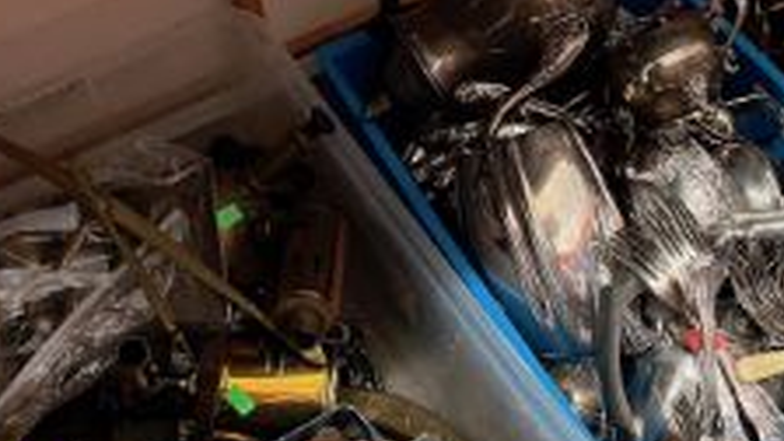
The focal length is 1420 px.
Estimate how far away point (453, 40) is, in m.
1.05
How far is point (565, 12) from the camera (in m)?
1.03
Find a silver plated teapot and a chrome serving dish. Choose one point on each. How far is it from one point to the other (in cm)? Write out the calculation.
Silver plated teapot: at (495, 5), depth ~ 103.7 cm
Chrome serving dish: at (540, 232), depth ~ 98.2 cm
Difference in the image plane ~ 17.4 cm
Depth difference = 103.7 - 98.2 = 5.5 cm
Total distance = sqrt(difference in the image plane**2 + depth difference**2) = sqrt(17.4**2 + 5.5**2) = 18.2 cm
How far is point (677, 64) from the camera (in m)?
1.03
